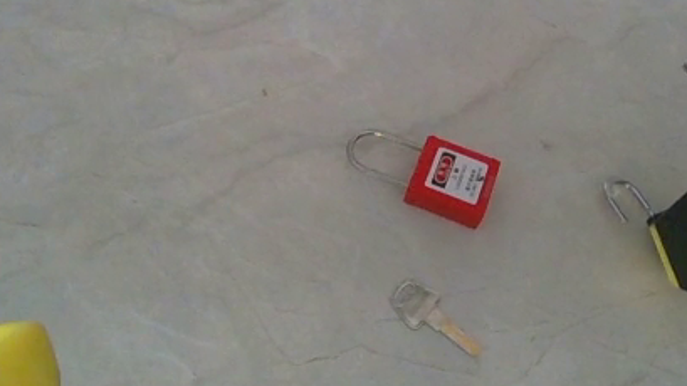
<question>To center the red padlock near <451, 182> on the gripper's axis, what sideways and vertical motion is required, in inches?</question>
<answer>Right: 1.5 inches, down: 5.0 inches</answer>
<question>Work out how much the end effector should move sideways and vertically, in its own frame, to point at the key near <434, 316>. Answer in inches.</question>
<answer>Right: 1.1 inches, down: 7.1 inches</answer>
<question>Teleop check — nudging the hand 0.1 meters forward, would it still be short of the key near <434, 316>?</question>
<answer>Yes</answer>
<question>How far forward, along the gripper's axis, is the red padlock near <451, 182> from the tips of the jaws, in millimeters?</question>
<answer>247 millimeters</answer>
